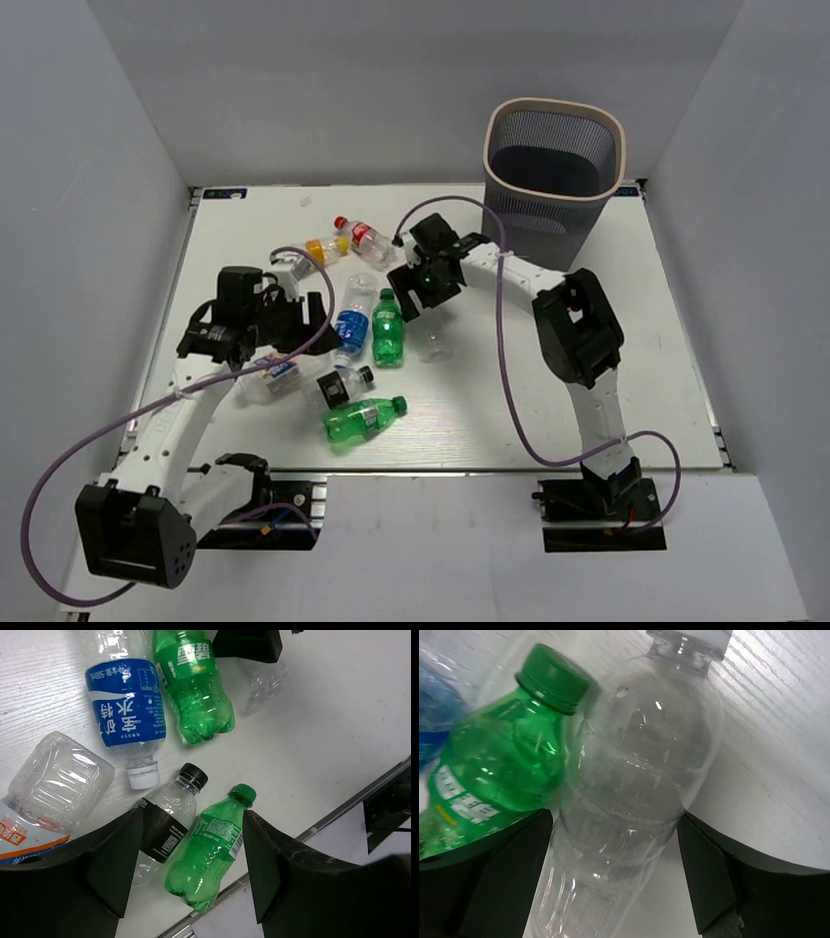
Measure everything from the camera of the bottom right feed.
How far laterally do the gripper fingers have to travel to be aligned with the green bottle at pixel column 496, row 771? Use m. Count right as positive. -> -0.055
